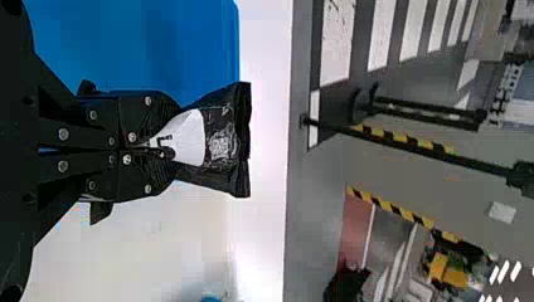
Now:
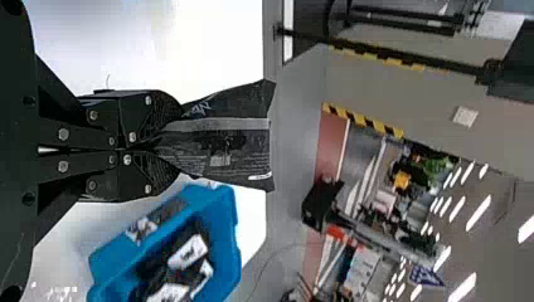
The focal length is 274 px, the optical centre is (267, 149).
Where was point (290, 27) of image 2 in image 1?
[315, 117]
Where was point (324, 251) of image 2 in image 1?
out of view
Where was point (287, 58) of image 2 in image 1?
[312, 144]
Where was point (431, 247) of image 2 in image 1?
out of view
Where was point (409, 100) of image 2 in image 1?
[437, 189]
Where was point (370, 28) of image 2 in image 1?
[391, 119]
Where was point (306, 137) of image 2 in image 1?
[329, 221]
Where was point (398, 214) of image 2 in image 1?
out of view
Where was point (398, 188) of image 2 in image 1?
[434, 279]
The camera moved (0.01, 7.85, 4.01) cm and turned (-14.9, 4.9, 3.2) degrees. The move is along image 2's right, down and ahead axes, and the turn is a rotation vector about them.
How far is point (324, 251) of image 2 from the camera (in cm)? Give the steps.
In image 1: out of view, so can't triangulate
Estimated depth ~ 554.6 cm
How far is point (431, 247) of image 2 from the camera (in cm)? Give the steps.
In image 1: out of view, so can't triangulate
Estimated depth ~ 283.6 cm
